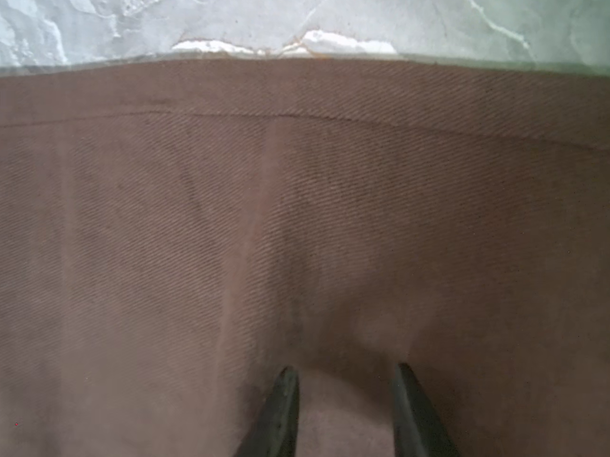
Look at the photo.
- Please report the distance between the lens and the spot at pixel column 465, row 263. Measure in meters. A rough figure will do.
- 0.09 m
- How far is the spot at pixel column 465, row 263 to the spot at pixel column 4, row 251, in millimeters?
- 198 mm
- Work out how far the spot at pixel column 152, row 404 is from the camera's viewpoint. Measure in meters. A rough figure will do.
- 0.13 m
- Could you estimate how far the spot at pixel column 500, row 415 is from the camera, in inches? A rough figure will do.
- 4 in
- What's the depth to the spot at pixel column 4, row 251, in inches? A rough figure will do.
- 6 in
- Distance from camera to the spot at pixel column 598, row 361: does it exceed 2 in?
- Yes
